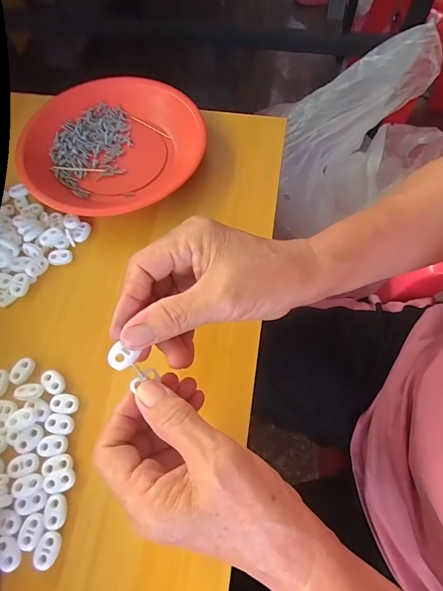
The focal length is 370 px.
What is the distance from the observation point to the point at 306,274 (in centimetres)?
22.8

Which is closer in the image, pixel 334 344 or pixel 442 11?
pixel 334 344

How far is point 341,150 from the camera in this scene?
56.7 cm

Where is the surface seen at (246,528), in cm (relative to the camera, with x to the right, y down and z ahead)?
(1.2, 11.3, 18.0)

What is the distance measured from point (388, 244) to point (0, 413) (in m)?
0.325

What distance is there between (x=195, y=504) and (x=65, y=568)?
14.3cm

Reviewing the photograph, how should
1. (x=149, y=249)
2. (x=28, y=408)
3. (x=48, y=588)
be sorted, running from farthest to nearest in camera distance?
1. (x=28, y=408)
2. (x=48, y=588)
3. (x=149, y=249)

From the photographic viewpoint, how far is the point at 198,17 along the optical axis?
1.528 metres

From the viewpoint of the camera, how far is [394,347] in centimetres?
38.7

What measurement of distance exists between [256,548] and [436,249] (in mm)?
258

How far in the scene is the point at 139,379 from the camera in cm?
22.3

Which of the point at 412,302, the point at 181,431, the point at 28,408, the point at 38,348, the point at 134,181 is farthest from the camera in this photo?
the point at 412,302

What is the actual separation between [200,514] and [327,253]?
0.166 metres

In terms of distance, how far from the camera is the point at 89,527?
0.264 metres

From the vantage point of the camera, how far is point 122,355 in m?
0.222

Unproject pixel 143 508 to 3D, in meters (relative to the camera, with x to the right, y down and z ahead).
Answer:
(-0.038, 0.104, 0.183)

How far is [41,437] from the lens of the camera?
0.949 ft

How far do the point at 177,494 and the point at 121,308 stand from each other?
10.5 cm

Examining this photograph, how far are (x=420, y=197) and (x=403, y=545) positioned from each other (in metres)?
0.290

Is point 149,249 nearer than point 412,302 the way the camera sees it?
Yes

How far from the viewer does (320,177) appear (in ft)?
1.940

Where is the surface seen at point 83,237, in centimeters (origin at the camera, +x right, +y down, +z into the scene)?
(-13.7, -5.8, 36.9)

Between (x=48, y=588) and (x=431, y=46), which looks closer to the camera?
(x=48, y=588)
